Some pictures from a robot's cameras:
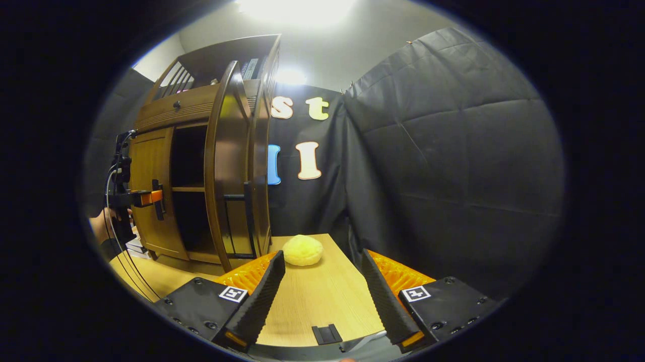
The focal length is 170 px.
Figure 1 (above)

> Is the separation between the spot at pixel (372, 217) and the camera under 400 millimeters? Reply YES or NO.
NO
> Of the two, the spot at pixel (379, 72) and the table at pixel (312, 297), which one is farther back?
The spot at pixel (379, 72)
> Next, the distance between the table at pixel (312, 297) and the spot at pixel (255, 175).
455 millimeters
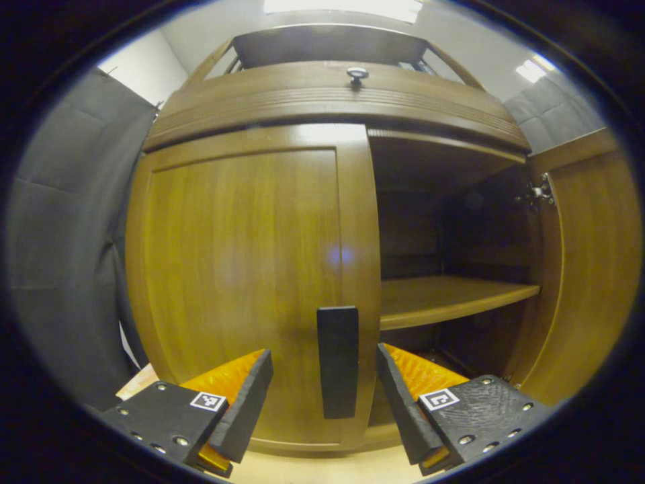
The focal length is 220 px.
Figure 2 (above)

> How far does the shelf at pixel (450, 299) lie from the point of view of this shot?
245 millimeters
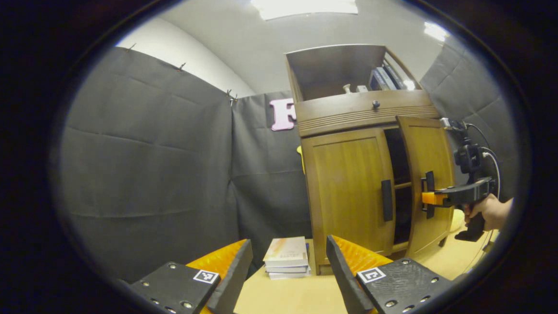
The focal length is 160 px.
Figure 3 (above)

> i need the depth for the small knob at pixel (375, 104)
468 millimeters
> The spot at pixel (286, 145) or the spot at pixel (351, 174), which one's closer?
The spot at pixel (351, 174)
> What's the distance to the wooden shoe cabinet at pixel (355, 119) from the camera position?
498 millimeters
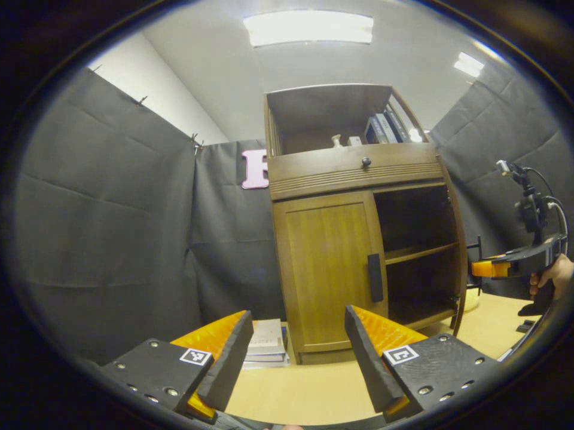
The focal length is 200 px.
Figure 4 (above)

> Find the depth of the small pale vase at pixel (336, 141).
925 millimeters
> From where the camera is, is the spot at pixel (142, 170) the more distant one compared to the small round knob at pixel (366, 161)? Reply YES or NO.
YES
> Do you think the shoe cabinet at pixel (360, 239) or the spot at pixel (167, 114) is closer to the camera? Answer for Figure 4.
The shoe cabinet at pixel (360, 239)
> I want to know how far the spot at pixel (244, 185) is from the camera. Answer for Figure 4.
1361 millimeters
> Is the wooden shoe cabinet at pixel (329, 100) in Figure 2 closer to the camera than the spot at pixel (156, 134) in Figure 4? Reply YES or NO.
YES
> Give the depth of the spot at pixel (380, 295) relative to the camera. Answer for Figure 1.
75 millimeters
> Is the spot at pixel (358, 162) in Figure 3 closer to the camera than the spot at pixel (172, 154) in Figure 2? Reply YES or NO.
NO
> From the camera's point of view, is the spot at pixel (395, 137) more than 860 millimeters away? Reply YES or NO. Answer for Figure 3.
NO
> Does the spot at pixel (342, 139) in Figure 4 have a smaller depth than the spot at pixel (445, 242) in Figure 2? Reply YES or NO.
NO
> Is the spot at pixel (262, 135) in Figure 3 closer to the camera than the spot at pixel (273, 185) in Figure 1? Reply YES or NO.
NO
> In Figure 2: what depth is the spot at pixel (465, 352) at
396 millimeters
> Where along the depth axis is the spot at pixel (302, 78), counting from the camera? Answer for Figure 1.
1254 millimeters
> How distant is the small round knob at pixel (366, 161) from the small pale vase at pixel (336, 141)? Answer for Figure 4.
461 millimeters
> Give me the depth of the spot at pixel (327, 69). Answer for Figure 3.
859 millimeters
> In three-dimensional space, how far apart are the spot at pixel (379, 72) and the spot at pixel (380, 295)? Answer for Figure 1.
1169 millimeters
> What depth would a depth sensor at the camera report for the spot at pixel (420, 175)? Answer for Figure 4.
506 millimeters
